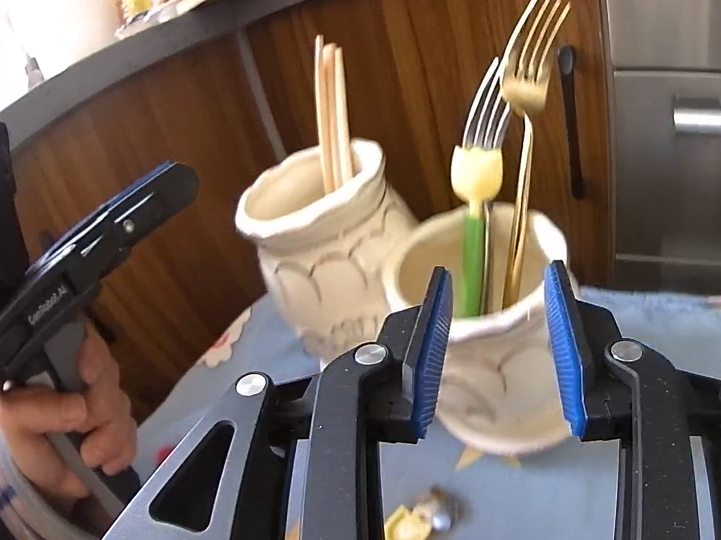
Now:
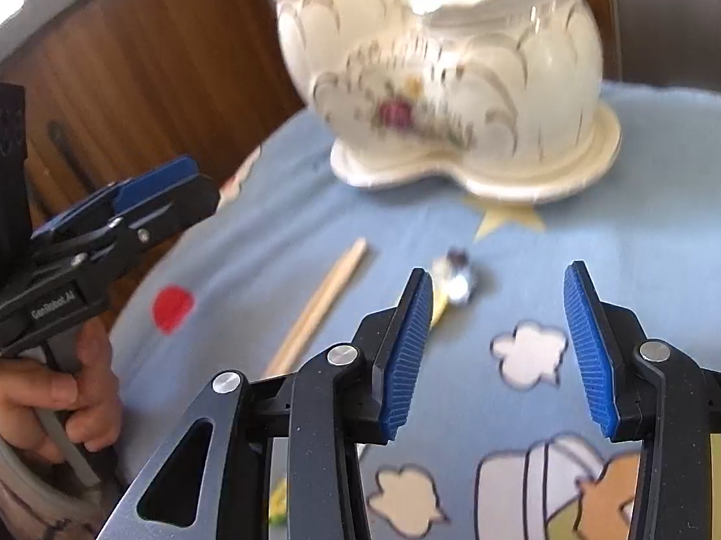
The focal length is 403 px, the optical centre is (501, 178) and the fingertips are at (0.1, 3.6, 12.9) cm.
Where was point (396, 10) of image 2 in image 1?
[377, 285]
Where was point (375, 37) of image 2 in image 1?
[358, 312]
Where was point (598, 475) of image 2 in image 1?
out of view
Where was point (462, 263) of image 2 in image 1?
[443, 497]
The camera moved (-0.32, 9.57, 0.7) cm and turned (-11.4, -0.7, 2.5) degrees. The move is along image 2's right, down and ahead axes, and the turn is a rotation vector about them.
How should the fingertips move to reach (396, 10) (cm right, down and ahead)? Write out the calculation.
In image 1: (377, 285)
Lens distortion: too large to triangulate
Depth by eye ≈ 17.4 cm
Right of the camera ≈ -5.0 cm
Down from the camera ≈ -7.9 cm
From the fingertips = (right, down, depth) - fingertips = (-5.0, -7.9, 17.4) - (0.1, 3.6, 12.9) = (-5.1, -11.5, 4.5) cm
Would closing now pinch that exact spot? no
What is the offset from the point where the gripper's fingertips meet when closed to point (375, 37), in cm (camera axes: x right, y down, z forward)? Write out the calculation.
In image 1: (358, 312)
Lens distortion: too large to triangulate
Depth by eye ≈ 17.5 cm
Right of the camera ≈ -5.9 cm
Down from the camera ≈ -6.7 cm
From the fingertips = (right, down, depth) - fingertips = (-5.9, -6.7, 17.5) - (0.1, 3.6, 12.9) = (-6.0, -10.3, 4.6) cm
Would closing now pinch that exact spot? no
